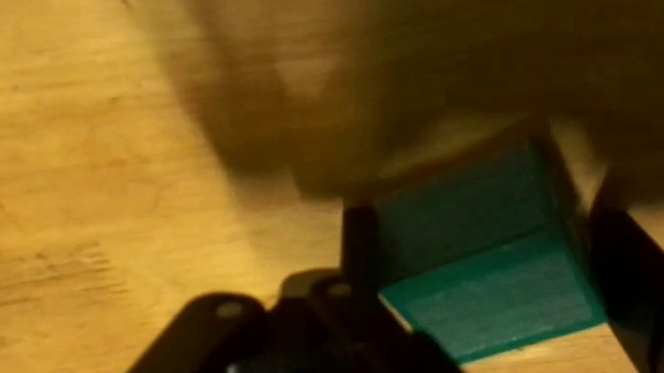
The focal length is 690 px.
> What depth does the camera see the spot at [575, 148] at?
I'd estimate 0.14 metres.
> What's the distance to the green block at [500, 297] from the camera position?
The camera is 0.14 metres from the green block at [500, 297].
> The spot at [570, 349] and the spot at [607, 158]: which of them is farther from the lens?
The spot at [570, 349] is the more distant one.
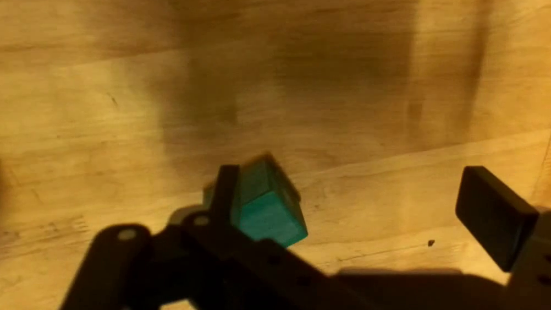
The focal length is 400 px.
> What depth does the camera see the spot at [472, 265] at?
I'd estimate 0.27 metres.
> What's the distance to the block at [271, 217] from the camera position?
The camera is 0.18 metres from the block at [271, 217].
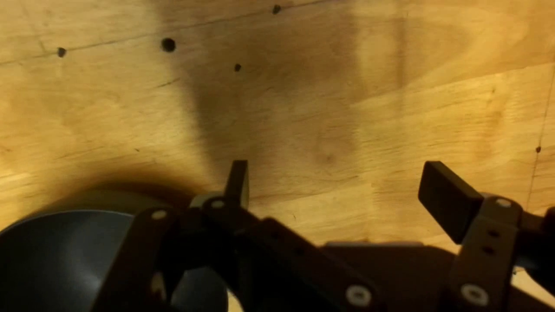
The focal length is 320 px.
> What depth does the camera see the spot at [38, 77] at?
I'd estimate 0.22 metres.
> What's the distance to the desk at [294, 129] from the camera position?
The camera is 0.25 metres from the desk at [294, 129].
